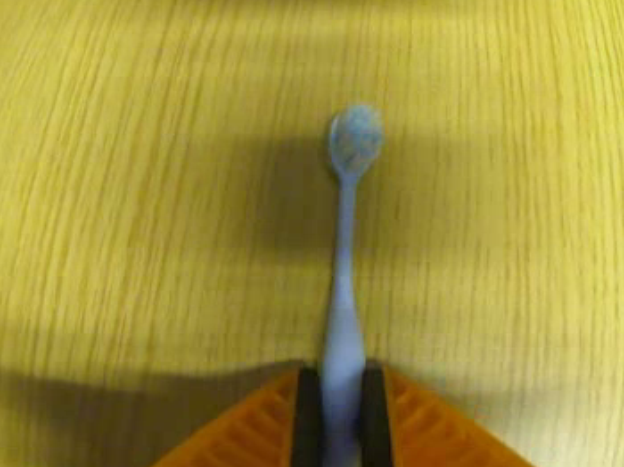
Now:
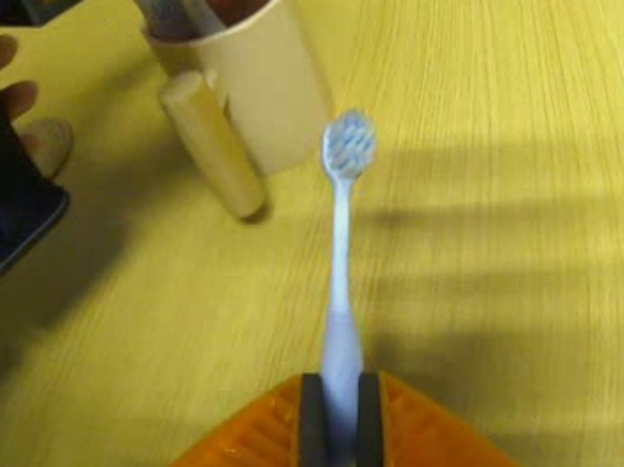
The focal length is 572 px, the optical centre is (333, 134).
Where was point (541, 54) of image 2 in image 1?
out of view
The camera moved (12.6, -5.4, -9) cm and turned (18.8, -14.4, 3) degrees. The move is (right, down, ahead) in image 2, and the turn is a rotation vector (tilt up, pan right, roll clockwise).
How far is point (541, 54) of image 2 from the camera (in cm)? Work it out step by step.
In image 1: out of view, so can't triangulate
Depth by eye ~ 32.2 cm
